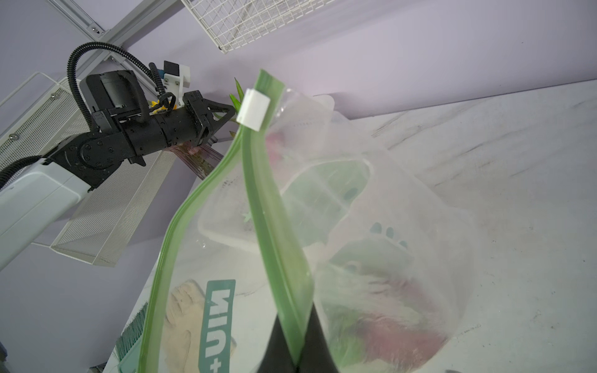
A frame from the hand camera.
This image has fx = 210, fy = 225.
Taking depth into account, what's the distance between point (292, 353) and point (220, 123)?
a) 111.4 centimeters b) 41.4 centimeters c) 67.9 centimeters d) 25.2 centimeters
b)
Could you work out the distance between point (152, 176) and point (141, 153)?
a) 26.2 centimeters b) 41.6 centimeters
a)
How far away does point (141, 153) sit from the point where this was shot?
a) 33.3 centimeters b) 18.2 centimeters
a)
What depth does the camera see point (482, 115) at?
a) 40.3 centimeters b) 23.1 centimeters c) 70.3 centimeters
a)
